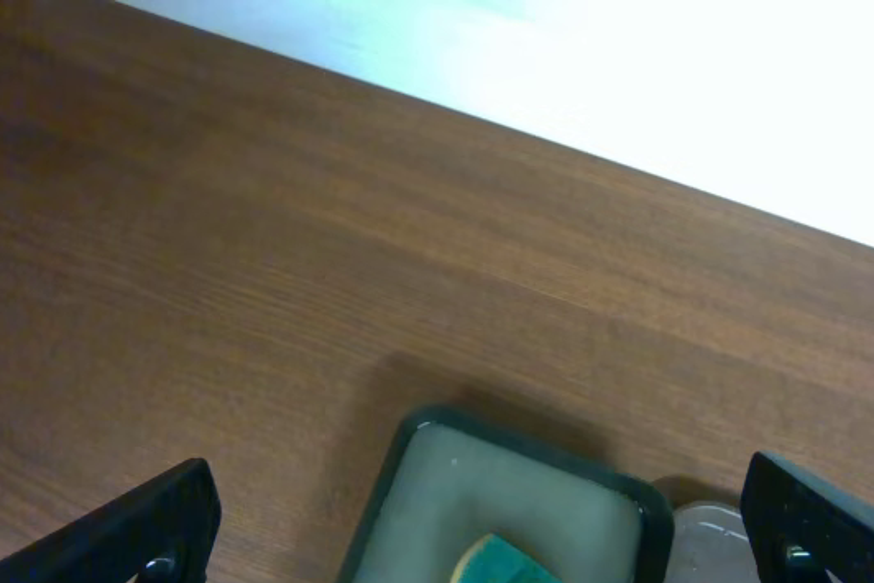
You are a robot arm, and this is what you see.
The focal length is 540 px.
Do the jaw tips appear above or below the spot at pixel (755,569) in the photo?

Above.

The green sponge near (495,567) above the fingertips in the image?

Nope.

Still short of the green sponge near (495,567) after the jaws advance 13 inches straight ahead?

Nope.

